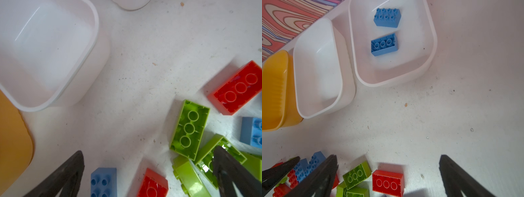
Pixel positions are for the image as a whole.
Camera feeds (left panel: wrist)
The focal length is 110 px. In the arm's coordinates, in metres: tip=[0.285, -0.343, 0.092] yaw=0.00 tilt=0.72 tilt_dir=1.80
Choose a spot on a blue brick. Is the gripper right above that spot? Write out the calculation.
Blue brick: pixel (103, 181)
Where the gripper would land: (148, 142)
Offset right in the image ≈ -0.061 m
Offset up in the image ≈ -0.047 m
Image right, in the arm's axes = (cos(yaw), sin(yaw)) = (cos(0.00), sin(0.00)) = (1.000, 0.000)
Image up, in the arm's axes = (-sin(yaw), cos(yaw)) = (0.000, 1.000)
Move = offset right * image right + offset up * image up = -0.061 * (1.000, 0.000) + (-0.047) * (0.000, 1.000) = (-0.061, -0.047) m
New position = tip + move = (0.285, -0.343) + (-0.061, -0.047) = (0.224, -0.390) m
Length of the move = sqrt((-0.061)^2 + (-0.047)^2) = 0.077 m
Lined up (within 0.02 m)? 0.077 >= 0.02, so no
